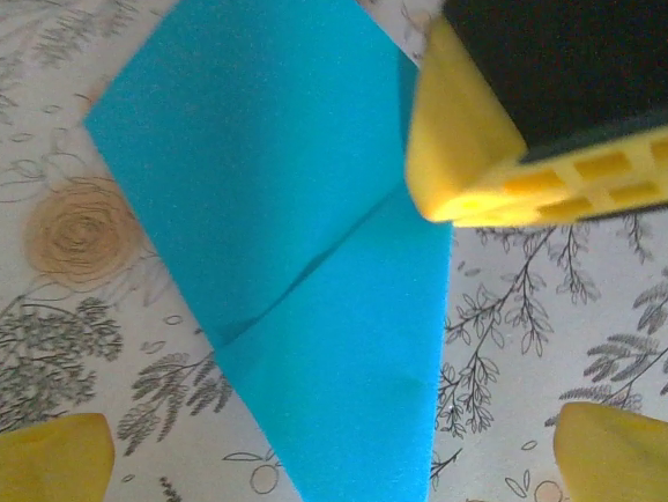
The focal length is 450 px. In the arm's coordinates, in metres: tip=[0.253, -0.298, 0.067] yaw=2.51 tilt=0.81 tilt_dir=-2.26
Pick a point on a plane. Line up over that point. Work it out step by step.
Plane: pixel (297, 253)
Where the gripper would land: (327, 431)
Error right in the image: about -0.007 m
Error up in the image: about 0.049 m
Image right, in the arm's axes = (cos(yaw), sin(yaw)) = (cos(2.51), sin(2.51)) = (-0.807, 0.590)
Image up, in the arm's axes = (-sin(yaw), cos(yaw)) = (-0.590, -0.807)
Move = error right * image right + error up * image up = -0.007 * (-0.807, 0.590) + 0.049 * (-0.590, -0.807) = (-0.023, -0.044) m
New position = tip + move = (0.253, -0.298) + (-0.023, -0.044) = (0.230, -0.342) m
Length of the move = sqrt((-0.023)^2 + (-0.044)^2) = 0.050 m
Lined up to begin with (within 0.02 m)? 0.050 >= 0.02, so no
